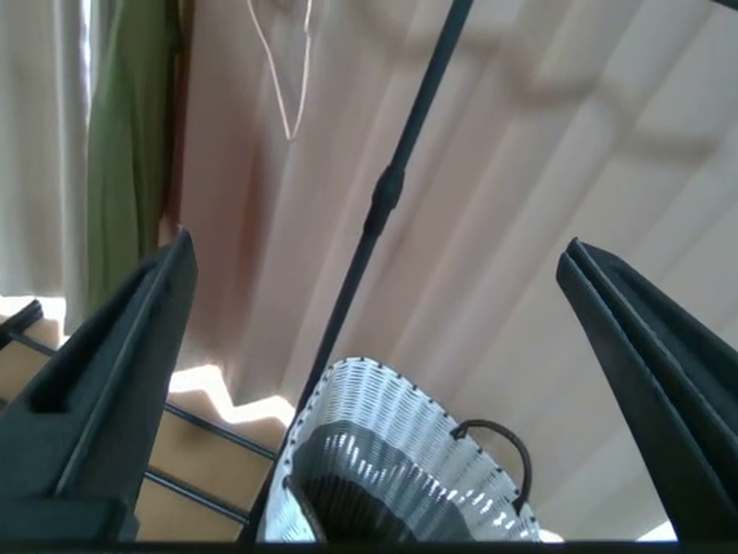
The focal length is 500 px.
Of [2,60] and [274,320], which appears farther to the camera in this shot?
[274,320]

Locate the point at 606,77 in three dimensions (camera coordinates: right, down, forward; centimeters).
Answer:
(33.2, -27.9, 71.9)

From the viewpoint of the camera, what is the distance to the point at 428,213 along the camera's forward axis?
0.895m

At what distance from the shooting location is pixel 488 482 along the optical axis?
799 mm

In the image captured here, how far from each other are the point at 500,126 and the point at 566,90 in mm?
102

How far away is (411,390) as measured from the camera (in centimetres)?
89.7

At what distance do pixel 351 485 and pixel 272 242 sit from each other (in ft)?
1.663

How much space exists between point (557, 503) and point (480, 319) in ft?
2.059

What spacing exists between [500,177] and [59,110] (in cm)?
77.2

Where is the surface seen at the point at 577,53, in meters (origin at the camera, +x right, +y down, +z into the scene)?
(0.284, -0.307, 0.700)

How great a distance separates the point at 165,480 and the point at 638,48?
111.6 centimetres

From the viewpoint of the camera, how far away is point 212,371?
4.152ft

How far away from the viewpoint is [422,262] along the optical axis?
964mm

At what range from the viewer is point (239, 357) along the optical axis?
4.086 ft

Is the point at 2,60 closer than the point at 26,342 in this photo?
Yes

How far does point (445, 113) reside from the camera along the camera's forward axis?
77.7 cm

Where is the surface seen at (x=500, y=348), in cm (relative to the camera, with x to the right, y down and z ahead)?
(27.6, 15.1, 107.6)

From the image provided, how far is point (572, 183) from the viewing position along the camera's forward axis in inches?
32.44

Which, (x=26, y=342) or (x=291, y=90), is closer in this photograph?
(x=291, y=90)

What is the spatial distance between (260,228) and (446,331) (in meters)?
0.439

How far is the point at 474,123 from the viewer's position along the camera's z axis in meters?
0.780
